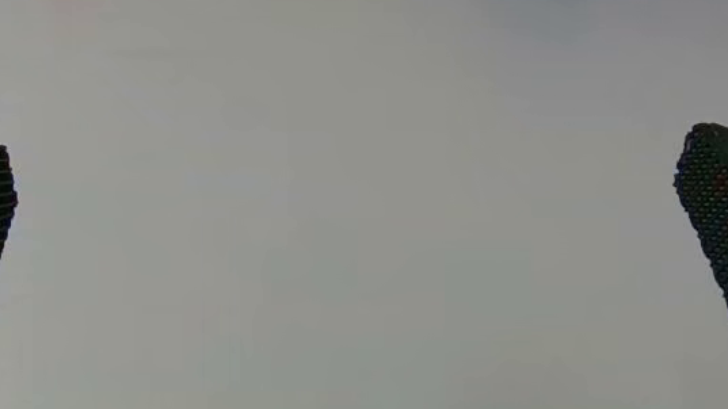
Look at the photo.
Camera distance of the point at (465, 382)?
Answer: 27.6 centimeters
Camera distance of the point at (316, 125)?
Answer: 38.4 centimeters
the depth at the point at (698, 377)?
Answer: 28.2 centimeters
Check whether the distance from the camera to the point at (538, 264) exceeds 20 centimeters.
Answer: yes
